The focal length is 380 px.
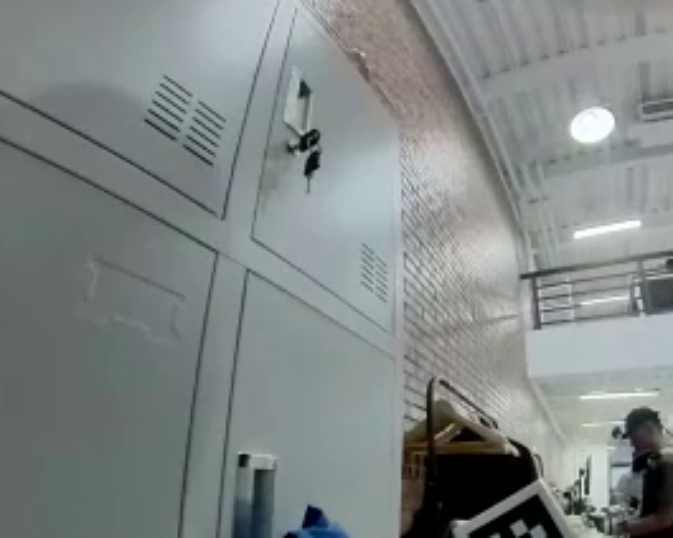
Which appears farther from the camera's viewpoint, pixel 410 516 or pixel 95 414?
pixel 410 516

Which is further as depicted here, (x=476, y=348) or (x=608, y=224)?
(x=608, y=224)

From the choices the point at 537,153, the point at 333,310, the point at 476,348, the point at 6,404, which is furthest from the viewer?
the point at 537,153

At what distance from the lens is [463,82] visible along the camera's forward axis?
13.398 feet

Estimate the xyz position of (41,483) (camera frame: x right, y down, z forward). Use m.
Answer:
(-0.147, 0.093, 0.138)

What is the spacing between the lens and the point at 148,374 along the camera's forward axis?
21.2 centimetres

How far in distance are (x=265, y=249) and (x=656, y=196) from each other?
5.858 metres

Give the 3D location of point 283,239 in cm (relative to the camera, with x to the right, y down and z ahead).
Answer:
(-4.9, -2.8, 36.7)

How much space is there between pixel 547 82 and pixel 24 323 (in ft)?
16.618

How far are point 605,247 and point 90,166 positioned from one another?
19.982ft

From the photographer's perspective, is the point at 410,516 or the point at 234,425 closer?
the point at 234,425

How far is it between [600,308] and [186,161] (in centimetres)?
538.9

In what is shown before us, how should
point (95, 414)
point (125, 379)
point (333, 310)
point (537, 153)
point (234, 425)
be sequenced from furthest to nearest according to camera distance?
point (537, 153) > point (333, 310) > point (234, 425) > point (125, 379) > point (95, 414)

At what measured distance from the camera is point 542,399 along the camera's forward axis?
4022mm

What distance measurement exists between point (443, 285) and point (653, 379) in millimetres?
3445

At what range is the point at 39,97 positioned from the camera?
208 mm

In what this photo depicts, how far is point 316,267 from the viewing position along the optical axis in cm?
40.0

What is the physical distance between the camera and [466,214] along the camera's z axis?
9.623ft

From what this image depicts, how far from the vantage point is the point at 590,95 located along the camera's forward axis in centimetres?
402.7

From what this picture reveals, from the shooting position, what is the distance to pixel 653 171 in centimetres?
422.0

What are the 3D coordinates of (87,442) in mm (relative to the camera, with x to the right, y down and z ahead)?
(-134, 83, 166)

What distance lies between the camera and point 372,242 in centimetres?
53.4

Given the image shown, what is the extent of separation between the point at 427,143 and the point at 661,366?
345.8cm
